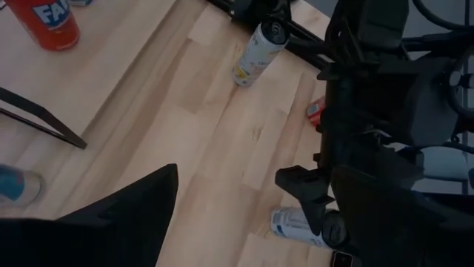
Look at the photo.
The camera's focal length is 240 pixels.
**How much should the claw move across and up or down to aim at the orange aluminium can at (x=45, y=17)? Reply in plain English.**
26.3 cm to the left and 9.5 cm up, roughly.

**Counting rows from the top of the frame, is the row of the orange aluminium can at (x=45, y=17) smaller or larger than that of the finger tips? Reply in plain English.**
The row number is smaller for the orange aluminium can at (x=45, y=17).

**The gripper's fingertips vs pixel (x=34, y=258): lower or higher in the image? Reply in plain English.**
In the image, the gripper's fingertips appear higher than pixel (x=34, y=258).

